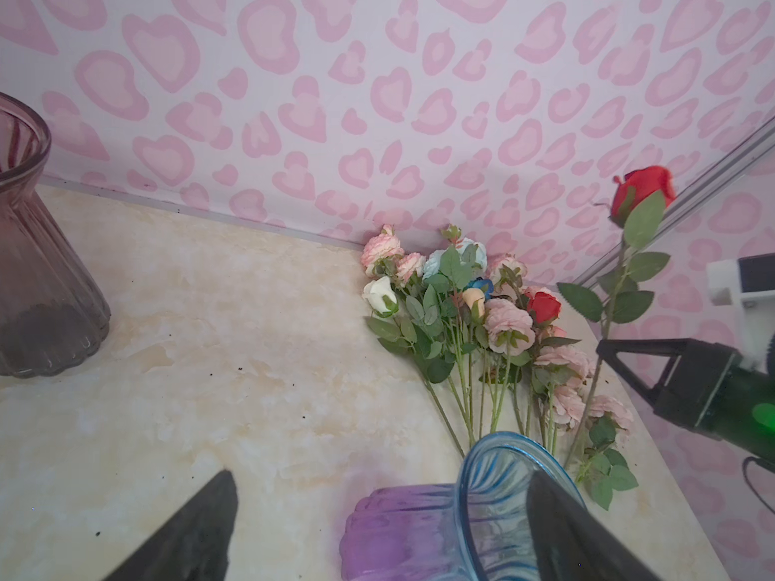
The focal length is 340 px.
How far apart are the jaw tips and the vase at 23,302? Use cm. 33.1
How far away from the fingertips is the stem at 422,379? Use cm. 41.7
